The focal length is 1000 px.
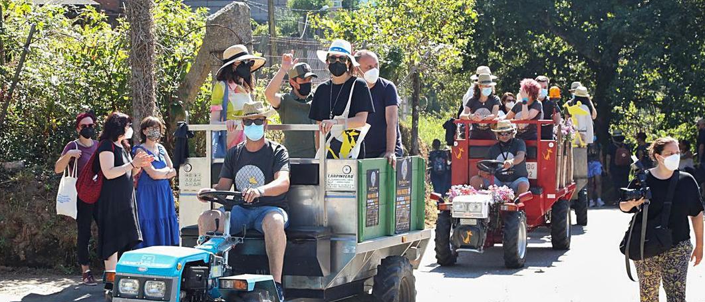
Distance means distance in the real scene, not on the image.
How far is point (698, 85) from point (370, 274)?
19.2 metres

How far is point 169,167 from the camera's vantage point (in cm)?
1015

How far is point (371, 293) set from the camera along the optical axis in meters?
8.16

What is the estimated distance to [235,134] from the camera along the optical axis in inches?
345

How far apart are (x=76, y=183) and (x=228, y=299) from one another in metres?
4.22

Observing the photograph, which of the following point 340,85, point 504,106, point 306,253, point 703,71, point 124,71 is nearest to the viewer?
point 306,253

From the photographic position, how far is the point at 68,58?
13.9 metres

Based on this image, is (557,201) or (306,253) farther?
(557,201)

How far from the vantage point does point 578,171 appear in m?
17.5

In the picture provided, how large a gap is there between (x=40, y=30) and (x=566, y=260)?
7.74 metres

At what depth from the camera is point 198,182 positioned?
8164 mm

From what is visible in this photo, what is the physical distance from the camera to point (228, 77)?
9745 mm

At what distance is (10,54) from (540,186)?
25.0ft

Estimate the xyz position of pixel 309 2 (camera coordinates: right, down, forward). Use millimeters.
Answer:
(-2802, -9702, 65623)

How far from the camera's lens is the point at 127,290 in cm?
617

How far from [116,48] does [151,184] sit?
4429mm

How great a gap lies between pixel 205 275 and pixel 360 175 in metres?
1.77

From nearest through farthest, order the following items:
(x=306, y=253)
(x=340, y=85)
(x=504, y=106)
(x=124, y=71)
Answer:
(x=306, y=253) < (x=340, y=85) < (x=124, y=71) < (x=504, y=106)

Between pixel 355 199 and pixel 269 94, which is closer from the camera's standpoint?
pixel 355 199

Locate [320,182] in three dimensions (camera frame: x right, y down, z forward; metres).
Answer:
(-0.25, 0.24, 7.69)

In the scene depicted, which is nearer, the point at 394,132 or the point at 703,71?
the point at 394,132

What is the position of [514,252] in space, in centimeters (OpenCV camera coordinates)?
(206, 129, 1281)

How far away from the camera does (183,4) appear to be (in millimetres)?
15409
